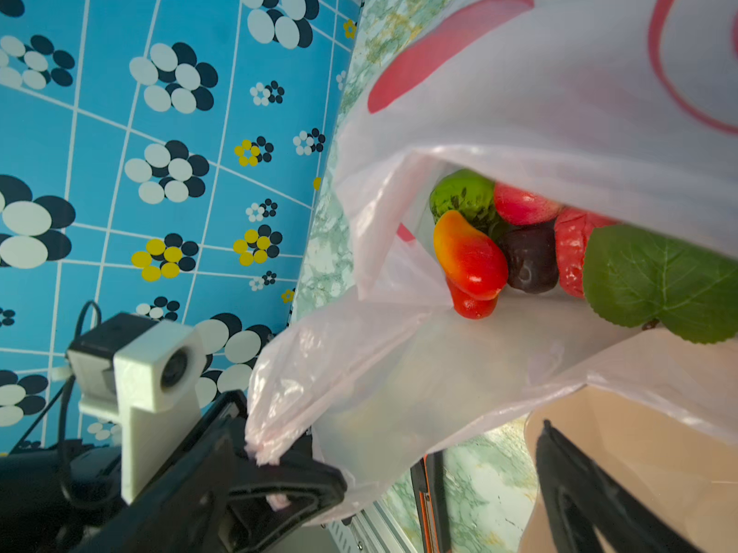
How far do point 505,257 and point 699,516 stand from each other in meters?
0.192

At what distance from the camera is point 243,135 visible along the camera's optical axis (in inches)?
23.22

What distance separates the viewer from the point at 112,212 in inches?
20.41

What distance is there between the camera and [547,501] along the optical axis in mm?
88

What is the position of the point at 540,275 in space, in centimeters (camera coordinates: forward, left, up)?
(23.4, -13.4, 0.1)

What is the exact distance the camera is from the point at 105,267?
53.7 centimetres

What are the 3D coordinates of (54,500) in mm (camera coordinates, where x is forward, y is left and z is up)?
(189, 181, -120)

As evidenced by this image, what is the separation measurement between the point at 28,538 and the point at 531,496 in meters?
0.347

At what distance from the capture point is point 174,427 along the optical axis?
0.597 feet

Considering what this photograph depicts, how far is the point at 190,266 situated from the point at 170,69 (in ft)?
1.024

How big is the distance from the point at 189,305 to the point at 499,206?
60.8 centimetres

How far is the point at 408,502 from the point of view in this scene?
0.383m

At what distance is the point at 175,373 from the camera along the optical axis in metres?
0.160

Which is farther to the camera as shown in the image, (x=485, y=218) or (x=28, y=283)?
(x=28, y=283)

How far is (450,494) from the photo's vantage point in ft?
1.111

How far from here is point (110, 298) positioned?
55.6cm

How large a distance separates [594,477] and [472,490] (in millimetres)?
303

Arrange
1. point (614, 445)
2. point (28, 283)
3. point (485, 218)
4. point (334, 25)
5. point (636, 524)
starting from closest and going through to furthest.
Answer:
point (636, 524), point (614, 445), point (485, 218), point (28, 283), point (334, 25)

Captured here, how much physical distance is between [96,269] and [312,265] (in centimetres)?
35.3

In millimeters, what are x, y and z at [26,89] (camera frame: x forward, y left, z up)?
(428, 455, 233)

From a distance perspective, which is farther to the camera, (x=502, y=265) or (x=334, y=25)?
(x=334, y=25)

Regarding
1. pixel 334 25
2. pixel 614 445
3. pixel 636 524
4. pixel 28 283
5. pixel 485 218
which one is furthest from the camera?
pixel 334 25

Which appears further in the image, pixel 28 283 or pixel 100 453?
pixel 28 283
